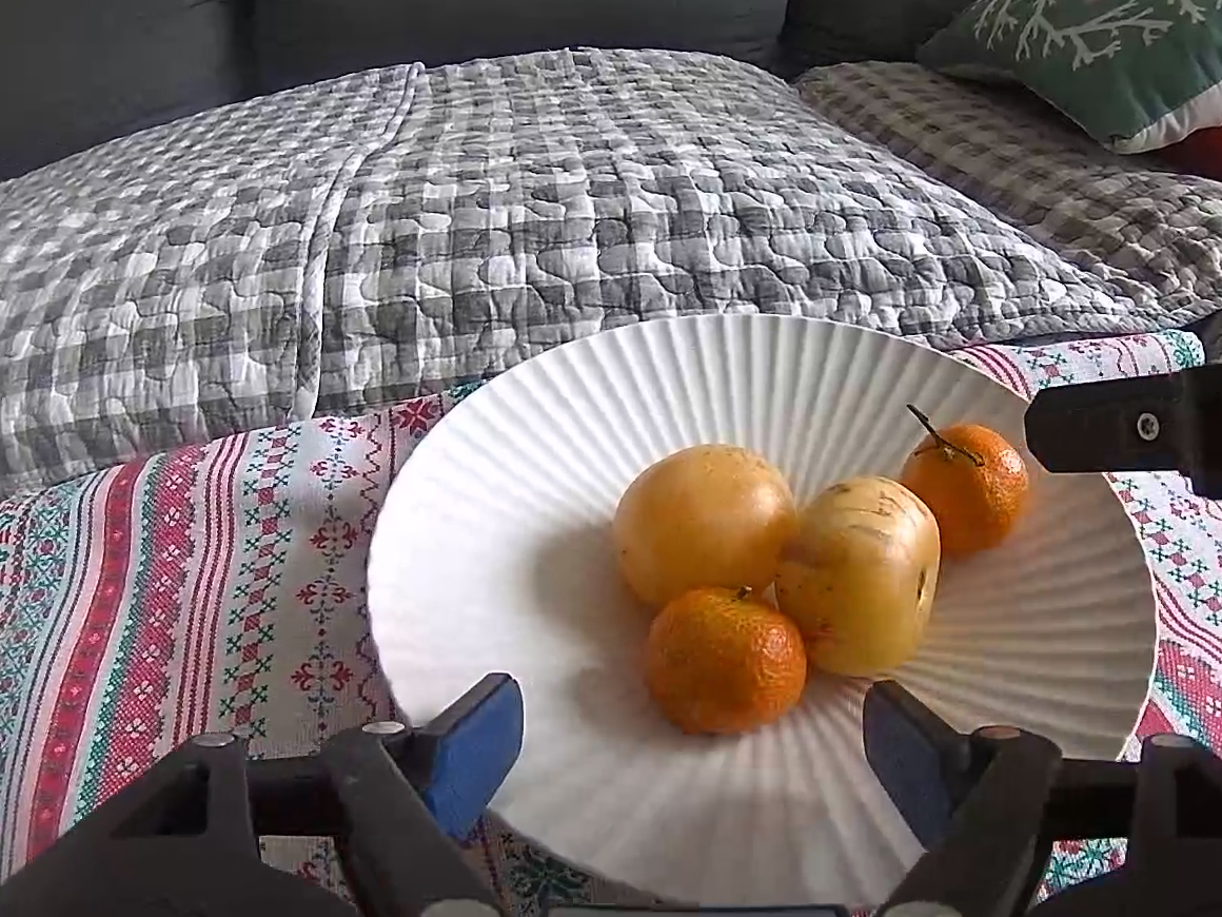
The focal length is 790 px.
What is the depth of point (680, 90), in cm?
55.7
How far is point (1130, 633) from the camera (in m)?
0.180
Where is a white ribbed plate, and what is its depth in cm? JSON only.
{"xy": [491, 548], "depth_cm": 21.7}
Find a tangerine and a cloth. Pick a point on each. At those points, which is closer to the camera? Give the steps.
Tangerine: pixel (725, 658), depth ≈ 17.7 cm
Cloth: pixel (58, 635), depth ≈ 20.7 cm
Comparison: 17.7 < 20.7
Answer: tangerine
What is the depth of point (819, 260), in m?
0.327
